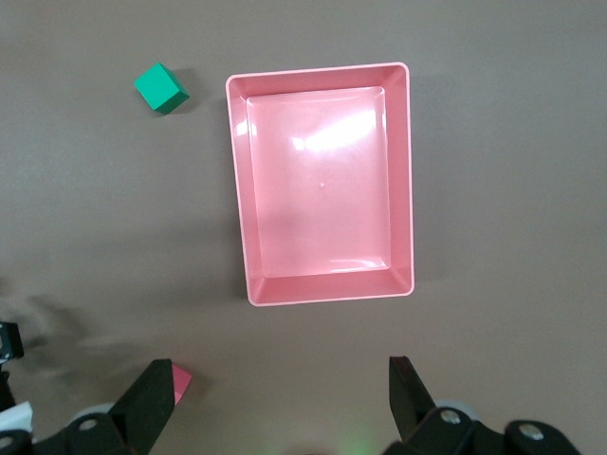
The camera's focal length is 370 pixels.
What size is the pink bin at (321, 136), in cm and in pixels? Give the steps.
True size ≈ 32.2 cm
Edge pixels: (316, 69), (333, 300)
Apparent size = √((333 − 316)² + (300 − 69)²) = 232 px
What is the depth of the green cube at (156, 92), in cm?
53.0
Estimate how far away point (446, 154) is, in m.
0.589
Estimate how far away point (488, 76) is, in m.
0.566
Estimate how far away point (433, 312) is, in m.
0.640
